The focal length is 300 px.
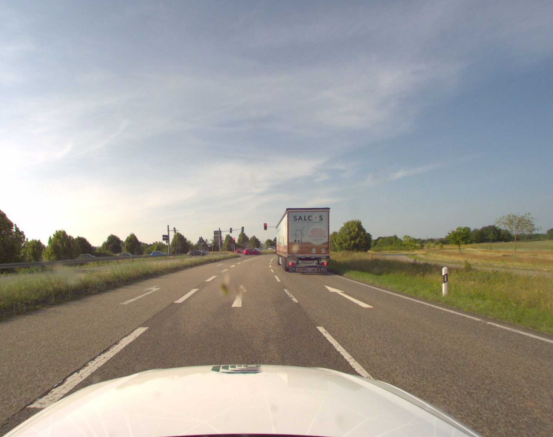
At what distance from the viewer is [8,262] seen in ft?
68.8

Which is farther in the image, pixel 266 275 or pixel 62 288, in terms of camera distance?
pixel 266 275

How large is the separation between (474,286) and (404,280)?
2477 millimetres

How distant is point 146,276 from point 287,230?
853cm

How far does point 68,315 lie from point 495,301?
1147 centimetres

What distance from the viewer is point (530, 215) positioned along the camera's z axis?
31.2 m

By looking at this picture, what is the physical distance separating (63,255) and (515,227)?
50795mm

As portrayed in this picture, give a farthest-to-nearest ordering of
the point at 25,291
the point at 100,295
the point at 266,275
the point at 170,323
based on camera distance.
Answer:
1. the point at 266,275
2. the point at 100,295
3. the point at 25,291
4. the point at 170,323

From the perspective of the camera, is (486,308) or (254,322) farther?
(486,308)

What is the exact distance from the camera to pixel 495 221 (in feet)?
106

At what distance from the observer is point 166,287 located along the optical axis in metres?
11.7

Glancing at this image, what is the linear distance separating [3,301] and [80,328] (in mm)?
3094

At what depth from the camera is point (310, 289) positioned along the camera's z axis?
11797mm

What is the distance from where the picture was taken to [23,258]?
21933 mm

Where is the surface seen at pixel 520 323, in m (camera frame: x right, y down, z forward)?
(4.81, 2.11, 6.68)

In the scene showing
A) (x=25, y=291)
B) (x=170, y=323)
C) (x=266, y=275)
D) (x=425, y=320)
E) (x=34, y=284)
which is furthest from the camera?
(x=266, y=275)

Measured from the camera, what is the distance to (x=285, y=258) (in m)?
20.7

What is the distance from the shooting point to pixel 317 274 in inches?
766

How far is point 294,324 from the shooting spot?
618cm

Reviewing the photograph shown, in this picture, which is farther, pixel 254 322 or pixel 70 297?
pixel 70 297

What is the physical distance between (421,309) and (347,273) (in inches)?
395

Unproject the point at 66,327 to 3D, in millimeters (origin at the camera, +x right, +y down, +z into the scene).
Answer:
(-4224, 2153, 5371)

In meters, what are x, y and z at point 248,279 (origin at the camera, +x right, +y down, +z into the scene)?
(-1.54, 3.13, 15.53)
